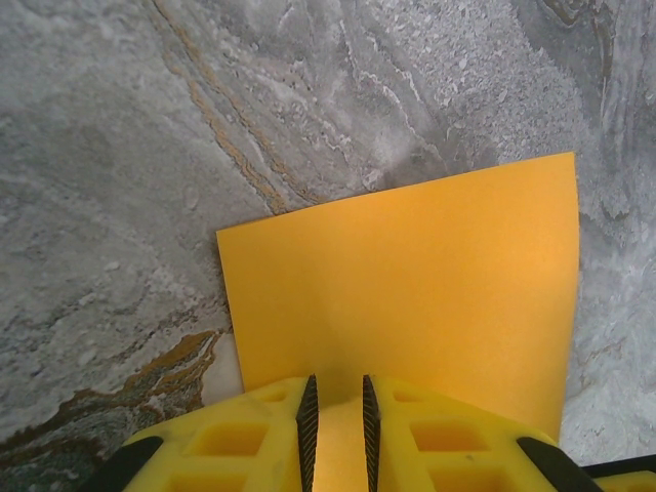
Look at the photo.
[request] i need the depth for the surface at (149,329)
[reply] Around 0.072 meters
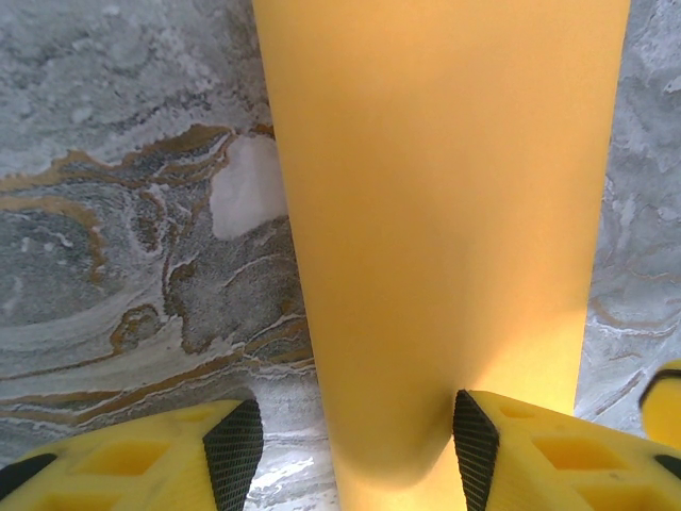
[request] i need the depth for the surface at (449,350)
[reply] Around 0.100 meters
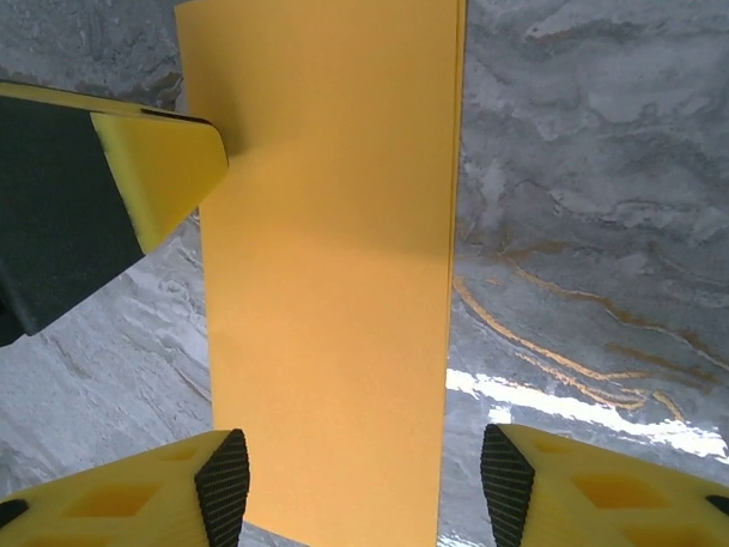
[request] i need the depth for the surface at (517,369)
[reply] Around 0.123 meters
